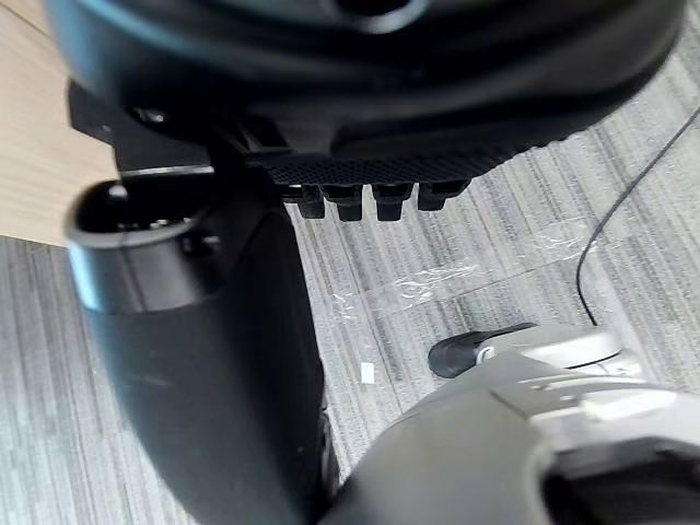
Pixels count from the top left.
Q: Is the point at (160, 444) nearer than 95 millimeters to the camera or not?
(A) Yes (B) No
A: A
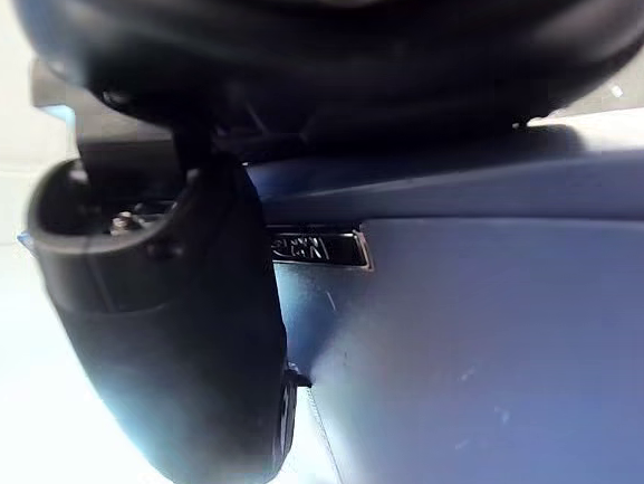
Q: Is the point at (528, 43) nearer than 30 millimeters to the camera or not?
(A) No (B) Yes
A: A
